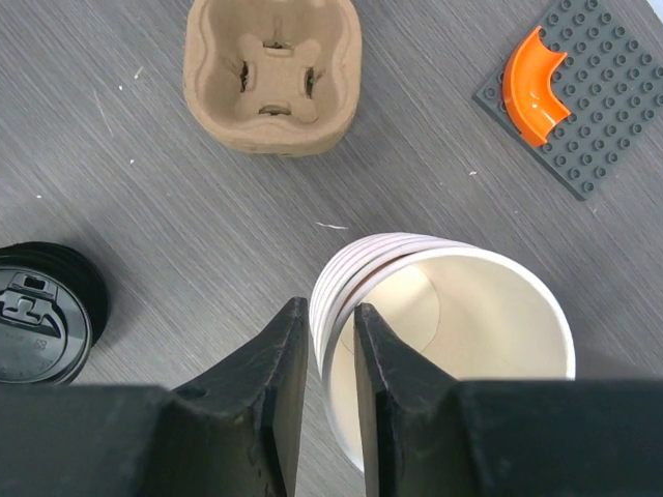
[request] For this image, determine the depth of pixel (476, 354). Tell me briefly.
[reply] From the lens, pixel (476, 354) is about 0.193 meters away.
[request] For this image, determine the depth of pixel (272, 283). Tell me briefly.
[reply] From the lens, pixel (272, 283) is about 0.354 meters away.
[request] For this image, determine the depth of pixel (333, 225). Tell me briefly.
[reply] From the lens, pixel (333, 225) is about 0.357 meters away.
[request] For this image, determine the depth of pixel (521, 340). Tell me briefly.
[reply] From the lens, pixel (521, 340) is about 0.176 meters away.
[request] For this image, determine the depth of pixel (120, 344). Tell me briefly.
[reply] From the lens, pixel (120, 344) is about 0.345 meters away.
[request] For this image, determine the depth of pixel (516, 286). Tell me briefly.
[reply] From the lens, pixel (516, 286) is about 0.169 meters away.
